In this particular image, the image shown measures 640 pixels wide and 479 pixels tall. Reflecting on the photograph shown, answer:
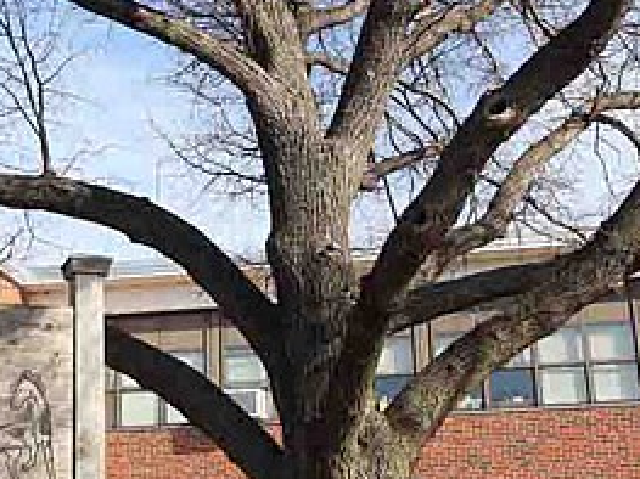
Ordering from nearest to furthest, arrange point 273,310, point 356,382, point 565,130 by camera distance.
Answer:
point 356,382 → point 273,310 → point 565,130

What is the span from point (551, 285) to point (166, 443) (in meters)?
15.2

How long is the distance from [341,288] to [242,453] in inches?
41.9

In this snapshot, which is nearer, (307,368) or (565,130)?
(307,368)

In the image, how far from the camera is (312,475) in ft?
21.0

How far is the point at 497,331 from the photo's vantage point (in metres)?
6.89

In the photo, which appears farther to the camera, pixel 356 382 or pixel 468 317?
pixel 468 317

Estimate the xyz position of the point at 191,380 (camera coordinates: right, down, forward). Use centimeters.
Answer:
(-74, 81, 724)

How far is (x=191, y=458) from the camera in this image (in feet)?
68.5

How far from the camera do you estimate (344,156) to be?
753 cm

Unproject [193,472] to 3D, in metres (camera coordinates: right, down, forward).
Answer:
(-2.09, 3.86, 20.77)

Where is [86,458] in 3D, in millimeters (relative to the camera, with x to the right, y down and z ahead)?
(-1188, 1115, 6350)

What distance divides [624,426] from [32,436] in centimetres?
1546

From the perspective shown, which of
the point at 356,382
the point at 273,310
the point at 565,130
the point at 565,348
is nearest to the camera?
the point at 356,382

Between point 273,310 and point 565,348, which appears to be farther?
point 565,348

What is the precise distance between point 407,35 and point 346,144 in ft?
3.71

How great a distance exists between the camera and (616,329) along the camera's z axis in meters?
21.0

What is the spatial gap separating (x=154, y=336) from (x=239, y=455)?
14.8 m

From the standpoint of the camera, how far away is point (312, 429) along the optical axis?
253 inches

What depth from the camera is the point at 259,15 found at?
7.97 meters

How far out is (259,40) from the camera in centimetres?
798

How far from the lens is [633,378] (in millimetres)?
20721

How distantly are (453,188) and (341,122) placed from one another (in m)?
2.18
